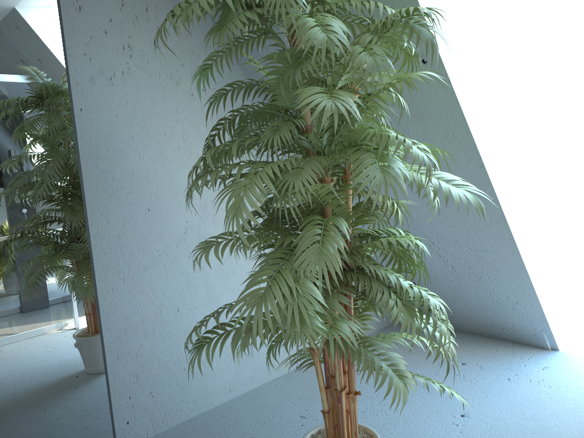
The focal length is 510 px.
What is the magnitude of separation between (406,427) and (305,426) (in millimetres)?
465

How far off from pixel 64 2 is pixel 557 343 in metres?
3.12

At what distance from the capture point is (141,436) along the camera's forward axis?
2.38m

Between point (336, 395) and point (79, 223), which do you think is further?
point (79, 223)

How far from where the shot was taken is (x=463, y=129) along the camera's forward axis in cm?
221

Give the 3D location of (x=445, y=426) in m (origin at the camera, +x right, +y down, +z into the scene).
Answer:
(0.70, 0.94, 2.29)

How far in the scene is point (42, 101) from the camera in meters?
2.06

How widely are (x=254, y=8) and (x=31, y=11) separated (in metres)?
1.15

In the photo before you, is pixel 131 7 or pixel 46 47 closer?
pixel 46 47

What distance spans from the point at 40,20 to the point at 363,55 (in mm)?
1478

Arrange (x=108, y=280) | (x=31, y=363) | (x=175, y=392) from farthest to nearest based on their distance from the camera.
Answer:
(x=175, y=392) → (x=108, y=280) → (x=31, y=363)

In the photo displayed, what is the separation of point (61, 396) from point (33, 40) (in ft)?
4.84

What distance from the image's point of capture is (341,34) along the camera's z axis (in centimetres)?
130

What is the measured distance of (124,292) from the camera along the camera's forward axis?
7.57 feet

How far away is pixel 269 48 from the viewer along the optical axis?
8.22ft

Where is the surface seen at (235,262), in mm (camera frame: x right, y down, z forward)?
(-307, 236, 2735)

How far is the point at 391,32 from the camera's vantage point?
4.61ft

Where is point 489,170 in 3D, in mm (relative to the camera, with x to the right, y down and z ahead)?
(911, -225, 2330)

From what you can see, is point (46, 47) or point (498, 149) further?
point (498, 149)

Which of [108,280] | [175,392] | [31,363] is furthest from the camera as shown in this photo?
[175,392]

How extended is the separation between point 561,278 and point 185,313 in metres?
2.19

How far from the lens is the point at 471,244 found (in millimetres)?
2746

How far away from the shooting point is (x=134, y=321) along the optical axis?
234cm
